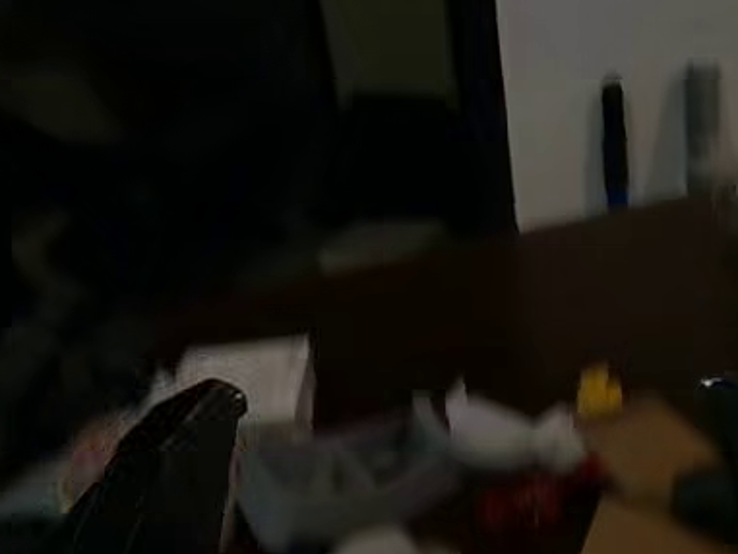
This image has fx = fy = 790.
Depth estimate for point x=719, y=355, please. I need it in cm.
43.9cm
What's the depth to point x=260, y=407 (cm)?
43.0cm
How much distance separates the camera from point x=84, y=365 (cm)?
44.2cm
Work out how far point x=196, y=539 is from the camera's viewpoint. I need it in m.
0.089m
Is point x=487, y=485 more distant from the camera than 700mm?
no
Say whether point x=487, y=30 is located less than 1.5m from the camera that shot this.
yes
